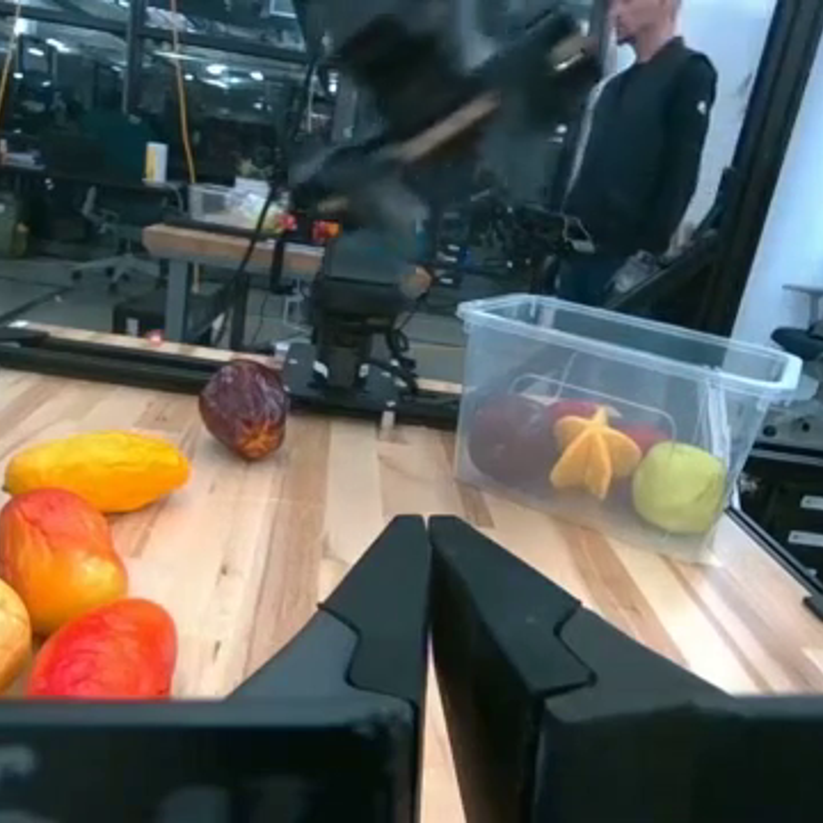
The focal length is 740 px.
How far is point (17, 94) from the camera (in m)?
4.247
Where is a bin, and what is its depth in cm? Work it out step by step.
Pixel: (677, 387)
Edge pixels: (464, 392), (745, 456)
Size in the image = sqrt((745 - 464)**2 + (456 - 392)**2) = 288 px
Real size ~ 21.5 cm
Distance = focal length * real size / size in the image = 740 * 21.5 / 288 = 55.2 cm
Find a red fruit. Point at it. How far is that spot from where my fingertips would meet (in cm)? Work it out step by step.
Where the fingertips would meet: pixel (435, 548), depth ~ 11.0 cm
Red fruit: pixel (104, 661), depth ~ 28.5 cm
Ahead = object depth - fingertip depth = 28.5 - 11.0 = 17.5 cm
Right of the fingertips ~ -11.2 cm
Down from the fingertips ~ 7.5 cm
Distance = sqrt(ahead**2 + right**2 + down**2) = sqrt(17.5**2 + (-11.2)**2 + 7.5**2) = 22.1 cm
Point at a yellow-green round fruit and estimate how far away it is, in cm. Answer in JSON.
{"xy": [677, 483], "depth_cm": 55.0}
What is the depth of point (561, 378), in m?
0.569
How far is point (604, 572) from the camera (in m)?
0.530
